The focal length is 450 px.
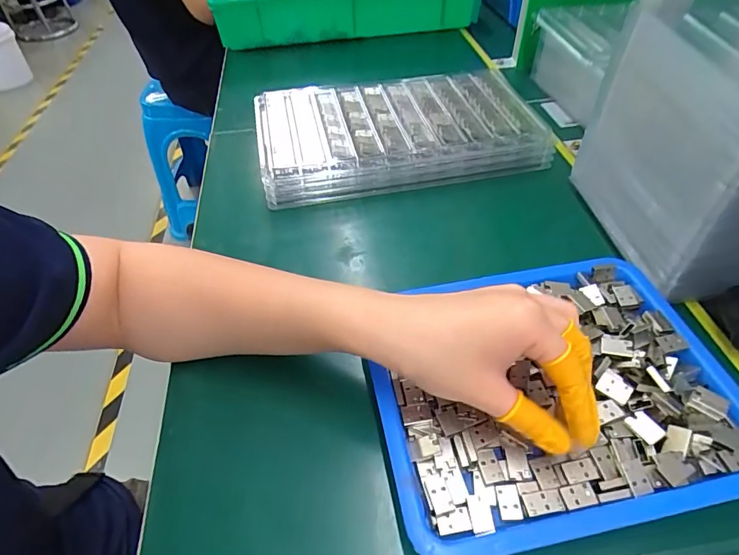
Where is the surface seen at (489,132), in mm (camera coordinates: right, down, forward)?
(122, -148, 456)

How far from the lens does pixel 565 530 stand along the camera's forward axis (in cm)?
22.4

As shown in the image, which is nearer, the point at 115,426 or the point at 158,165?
the point at 115,426

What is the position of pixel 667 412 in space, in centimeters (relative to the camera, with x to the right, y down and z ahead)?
(17.3, 7.8, 26.0)

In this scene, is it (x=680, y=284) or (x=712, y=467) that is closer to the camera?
(x=712, y=467)

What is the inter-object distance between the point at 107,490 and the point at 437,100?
20.41 inches

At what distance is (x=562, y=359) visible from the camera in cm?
22.7

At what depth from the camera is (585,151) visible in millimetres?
429

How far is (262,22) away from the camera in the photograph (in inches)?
27.85

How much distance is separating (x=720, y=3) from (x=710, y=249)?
0.202 meters

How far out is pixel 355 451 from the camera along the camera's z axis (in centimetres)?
29.1

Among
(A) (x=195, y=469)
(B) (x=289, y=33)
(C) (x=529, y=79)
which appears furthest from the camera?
(B) (x=289, y=33)

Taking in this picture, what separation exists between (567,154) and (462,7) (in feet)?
1.436

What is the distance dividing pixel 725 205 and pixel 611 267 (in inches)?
3.16

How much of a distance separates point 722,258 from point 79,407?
51.36 inches

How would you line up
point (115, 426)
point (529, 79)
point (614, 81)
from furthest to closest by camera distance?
point (115, 426), point (529, 79), point (614, 81)

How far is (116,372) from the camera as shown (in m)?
1.170

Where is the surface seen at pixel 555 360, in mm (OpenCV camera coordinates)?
(94, 42, 228)

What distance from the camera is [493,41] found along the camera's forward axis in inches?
29.26

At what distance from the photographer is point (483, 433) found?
0.271m

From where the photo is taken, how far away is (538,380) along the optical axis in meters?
0.288

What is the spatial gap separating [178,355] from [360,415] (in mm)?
134

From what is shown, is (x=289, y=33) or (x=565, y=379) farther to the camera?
(x=289, y=33)
